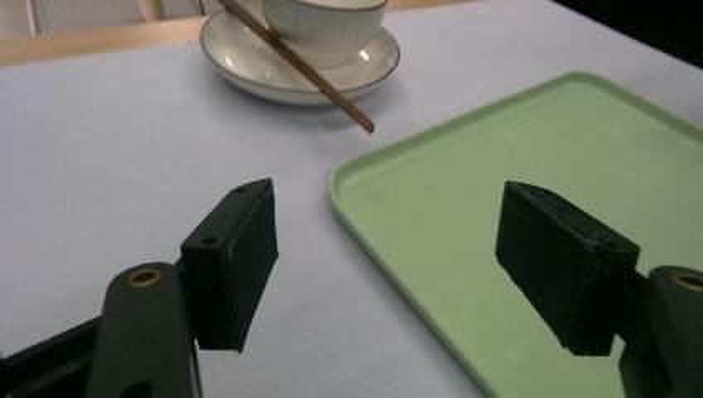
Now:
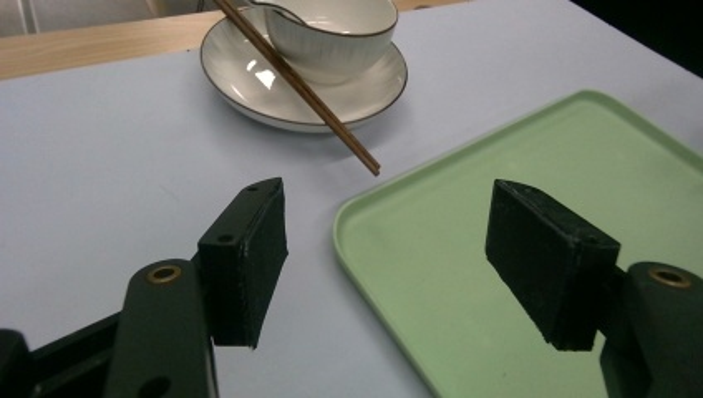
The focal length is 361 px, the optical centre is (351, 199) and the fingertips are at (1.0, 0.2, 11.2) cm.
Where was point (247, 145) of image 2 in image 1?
[246, 118]
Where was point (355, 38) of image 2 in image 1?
[348, 13]
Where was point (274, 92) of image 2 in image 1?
[272, 71]
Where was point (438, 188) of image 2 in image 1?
[435, 153]
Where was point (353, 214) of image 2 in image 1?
[351, 174]
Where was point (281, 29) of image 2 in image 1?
[276, 9]
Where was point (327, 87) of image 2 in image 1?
[324, 68]
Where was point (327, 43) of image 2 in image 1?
[320, 20]
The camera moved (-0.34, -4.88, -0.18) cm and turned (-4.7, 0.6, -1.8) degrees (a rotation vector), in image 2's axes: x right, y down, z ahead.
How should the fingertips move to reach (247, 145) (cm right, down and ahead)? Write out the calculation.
Same point in image 1: (246, 118)
Lens distortion: small
With the camera's turn undone = (246, 118) rotated by (4.7, -0.6, 1.8) degrees = (243, 82)
Disparity in y = 82 - 145 = -63 px
Pixels from centre = 82 - 199 = -117 px
Depth = (focal length * move down - pixels from centre * move ahead) / disparity = (361 * (-4.88) - (-117) * (-0.18)) / (-63) = (-1761.68 - 21.06) / (-63) = -1782.74 / (-63) = 28.3 cm
Right of the camera = (x - centre x) * depth / focal length = (247 - 351) * 28.3 / 361 = -8.2 cm
Down from the camera = (y - centre y) * depth / focal length = (145 - 199) * 28.3 / 361 = -4.2 cm
Offset = (right, down, depth) - fingertips = (-8.2, -4.2, 28.3) - (1.0, 0.2, 11.2) = (-9.2, -4.4, 17.1) cm
Would the fingertips close on that exact spot? no
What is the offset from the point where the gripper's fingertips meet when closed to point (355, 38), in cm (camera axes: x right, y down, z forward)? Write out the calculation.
Same point in image 1: (348, 13)
Lens distortion: small
With the camera's turn undone = (348, 13) rotated by (4.7, -0.6, 1.8) degrees = (351, -26)
Disparity in y = -26 - 38 = -64 px
Pixels from centre = -26 - 199 = -225 px
Depth = (focal length * move down - pixels from centre * move ahead) / disparity = (361 * (-4.88) - (-225) * (-0.18)) / (-64) = (-1761.68 - 40.5) / (-64) = -1802.18 / (-64) = 28.2 cm
Right of the camera = (x - centre x) * depth / focal length = (355 - 351) * 28.2 / 361 = 0.3 cm
Down from the camera = (y - centre y) * depth / focal length = (38 - 199) * 28.2 / 361 = -12.6 cm
Offset = (right, down, depth) - fingertips = (0.3, -12.6, 28.2) - (1.0, 0.2, 11.2) = (-0.7, -12.8, 17.0) cm
Would the fingertips close on that exact spot? no
